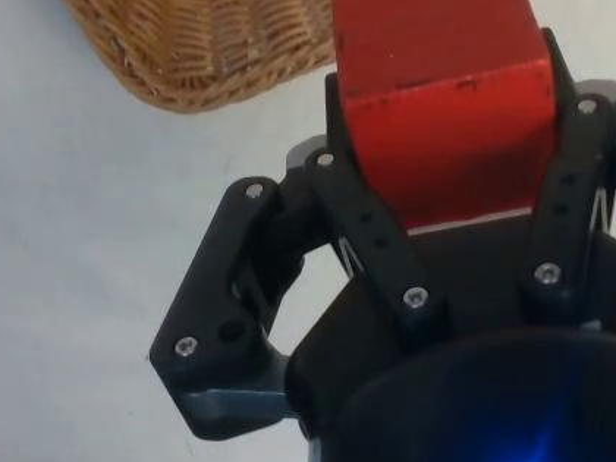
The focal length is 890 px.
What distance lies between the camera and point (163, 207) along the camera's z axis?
53.8 centimetres

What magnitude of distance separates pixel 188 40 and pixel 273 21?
41mm

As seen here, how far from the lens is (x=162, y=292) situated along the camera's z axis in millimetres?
587

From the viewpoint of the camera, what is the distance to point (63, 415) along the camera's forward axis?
2.167ft

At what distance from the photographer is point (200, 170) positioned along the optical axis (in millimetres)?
522

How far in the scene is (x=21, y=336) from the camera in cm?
59.8

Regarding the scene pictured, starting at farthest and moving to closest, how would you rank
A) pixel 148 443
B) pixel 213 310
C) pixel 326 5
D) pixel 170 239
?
pixel 148 443
pixel 170 239
pixel 326 5
pixel 213 310

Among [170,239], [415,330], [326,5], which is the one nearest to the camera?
[415,330]

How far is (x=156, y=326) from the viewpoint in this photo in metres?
0.608

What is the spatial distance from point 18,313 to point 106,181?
0.410ft

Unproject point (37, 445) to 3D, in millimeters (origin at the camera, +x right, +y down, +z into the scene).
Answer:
(-201, 159, 680)

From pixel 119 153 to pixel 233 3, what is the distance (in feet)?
0.408

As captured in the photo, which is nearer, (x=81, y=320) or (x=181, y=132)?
(x=181, y=132)

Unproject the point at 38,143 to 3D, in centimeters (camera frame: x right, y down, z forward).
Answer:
(-14.7, -4.8, 49.5)

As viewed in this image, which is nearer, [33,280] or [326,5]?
[326,5]

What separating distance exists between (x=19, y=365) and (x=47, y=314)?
55 mm

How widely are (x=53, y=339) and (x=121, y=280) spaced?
0.229 ft

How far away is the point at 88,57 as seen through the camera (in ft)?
1.518

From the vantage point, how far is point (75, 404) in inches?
25.71

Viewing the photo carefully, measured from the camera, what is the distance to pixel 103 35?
14.98 inches

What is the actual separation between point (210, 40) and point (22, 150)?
14.3 cm

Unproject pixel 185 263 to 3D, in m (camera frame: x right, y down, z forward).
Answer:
(-0.078, 0.021, 0.571)

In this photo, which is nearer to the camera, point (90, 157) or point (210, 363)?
point (210, 363)
